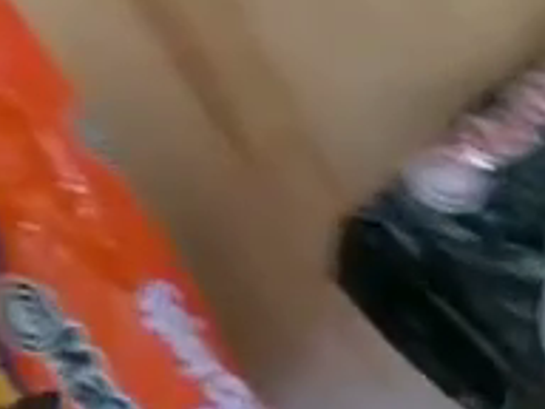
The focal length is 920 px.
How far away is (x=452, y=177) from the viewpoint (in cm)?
12.9

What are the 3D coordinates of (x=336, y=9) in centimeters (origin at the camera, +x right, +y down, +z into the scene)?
(0.9, -2.9, 14.3)

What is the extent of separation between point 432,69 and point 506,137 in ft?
0.069

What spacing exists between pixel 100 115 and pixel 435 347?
70mm

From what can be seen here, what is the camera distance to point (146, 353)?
4.81 inches

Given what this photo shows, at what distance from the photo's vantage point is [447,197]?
12.9 centimetres

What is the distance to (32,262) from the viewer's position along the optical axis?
11.9cm

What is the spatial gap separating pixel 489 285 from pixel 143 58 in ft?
0.222

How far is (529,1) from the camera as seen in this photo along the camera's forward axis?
13.7cm

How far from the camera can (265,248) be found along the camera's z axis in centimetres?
16.5

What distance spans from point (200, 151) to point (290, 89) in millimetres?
20

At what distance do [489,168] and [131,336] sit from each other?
0.053 m

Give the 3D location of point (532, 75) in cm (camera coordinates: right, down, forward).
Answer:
(3.7, -1.8, 13.9)

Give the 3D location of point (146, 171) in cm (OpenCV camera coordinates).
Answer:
(-2.3, -0.6, 16.4)

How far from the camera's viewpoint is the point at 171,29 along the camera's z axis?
15.1 cm

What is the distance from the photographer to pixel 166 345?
0.123 meters

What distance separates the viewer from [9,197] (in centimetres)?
11.8
